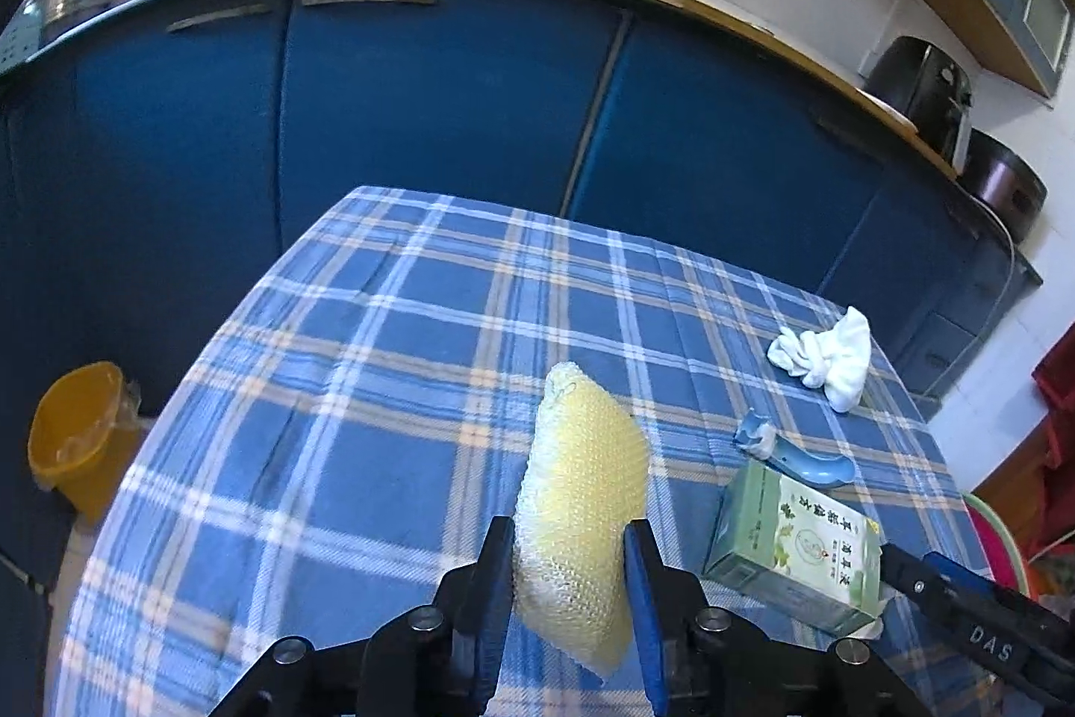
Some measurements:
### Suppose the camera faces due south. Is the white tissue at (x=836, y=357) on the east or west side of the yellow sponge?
west

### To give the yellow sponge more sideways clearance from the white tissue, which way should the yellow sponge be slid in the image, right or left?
left

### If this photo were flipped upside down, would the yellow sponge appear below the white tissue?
no

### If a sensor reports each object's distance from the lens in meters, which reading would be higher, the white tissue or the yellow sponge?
the white tissue

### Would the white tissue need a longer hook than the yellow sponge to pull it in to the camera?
yes

